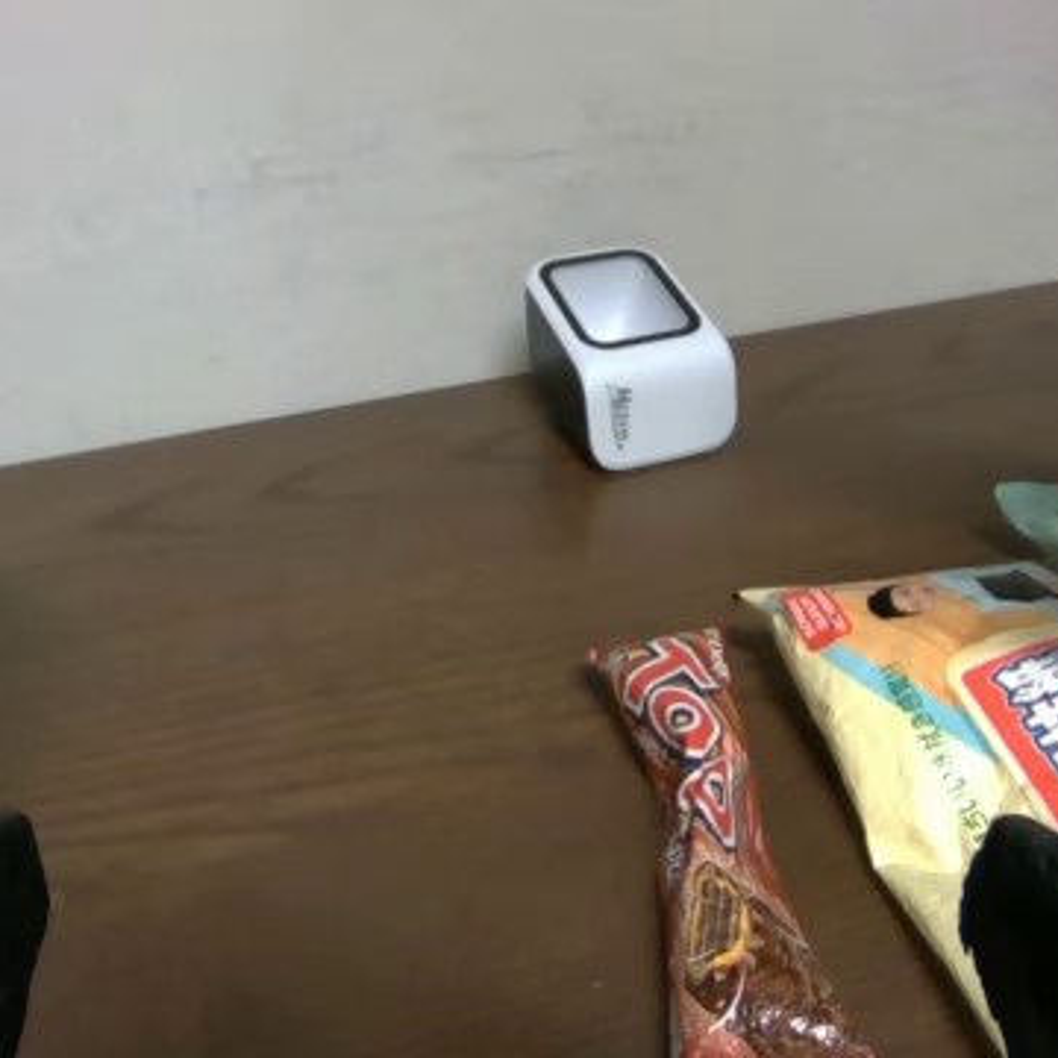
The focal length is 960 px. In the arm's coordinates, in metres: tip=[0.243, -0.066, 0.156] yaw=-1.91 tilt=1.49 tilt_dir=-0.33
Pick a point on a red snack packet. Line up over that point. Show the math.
Red snack packet: at (756, 1009)
Going straight down, the gripper lands: below the picture
Error right in the picture ≈ 0.057 m
Error up in the picture ≈ 0.077 m
Picture right, in the arm's axes = (cos(yaw), sin(yaw)) = (cos(-1.91), sin(-1.91)) = (-0.333, -0.943)
Picture up, in the arm's axes = (-sin(yaw), cos(yaw)) = (0.943, -0.333)
Move = error right × picture right + error up × picture up = 0.057 × (-0.333, -0.943) + 0.077 × (0.943, -0.333) = (0.054, -0.079) m
Goal = tip + move = (0.243, -0.066) + (0.054, -0.079) = (0.297, -0.145) m
Distance to move = √(0.054² + (-0.079)²) = 0.096 m
Already lined up (within 0.02 m)? 0.096 ≥ 0.02, so no
